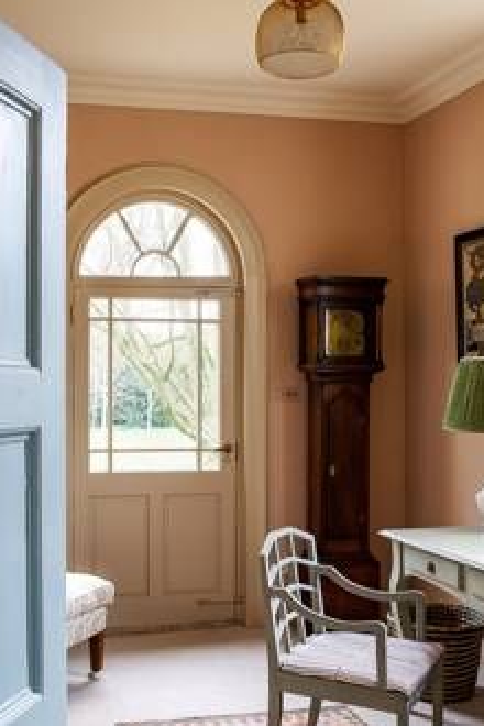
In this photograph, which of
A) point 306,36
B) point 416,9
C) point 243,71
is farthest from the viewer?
point 243,71

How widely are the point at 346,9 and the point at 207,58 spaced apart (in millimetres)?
928

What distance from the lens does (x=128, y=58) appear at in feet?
17.7

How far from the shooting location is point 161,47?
5.20 metres

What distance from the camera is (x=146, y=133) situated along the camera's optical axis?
585 cm

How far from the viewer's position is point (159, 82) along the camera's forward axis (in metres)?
5.76

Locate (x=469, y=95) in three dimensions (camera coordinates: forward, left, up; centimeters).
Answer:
(537, -117, 138)

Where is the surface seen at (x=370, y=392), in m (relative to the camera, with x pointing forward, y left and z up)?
(6.07, -0.74, -0.17)

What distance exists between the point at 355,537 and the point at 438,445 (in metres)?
0.68

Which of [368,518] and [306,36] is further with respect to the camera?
[368,518]

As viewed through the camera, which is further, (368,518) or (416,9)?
(368,518)

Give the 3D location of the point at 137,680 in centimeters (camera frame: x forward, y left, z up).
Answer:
(491, 48, -147)

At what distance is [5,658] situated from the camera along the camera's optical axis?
145 cm

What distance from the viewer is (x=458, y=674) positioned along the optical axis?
4.53 metres

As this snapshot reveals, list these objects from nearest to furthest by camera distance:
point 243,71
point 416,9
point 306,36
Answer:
point 306,36
point 416,9
point 243,71

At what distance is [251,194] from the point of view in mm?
5961

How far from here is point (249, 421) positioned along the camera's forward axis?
233 inches

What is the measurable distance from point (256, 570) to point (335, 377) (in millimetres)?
1175

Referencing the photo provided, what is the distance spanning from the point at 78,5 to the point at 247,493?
2754 millimetres

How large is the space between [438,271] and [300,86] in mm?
1287

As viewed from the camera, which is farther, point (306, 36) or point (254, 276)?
point (254, 276)

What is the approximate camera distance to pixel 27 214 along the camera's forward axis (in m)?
1.53

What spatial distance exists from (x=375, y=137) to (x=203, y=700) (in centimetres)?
333
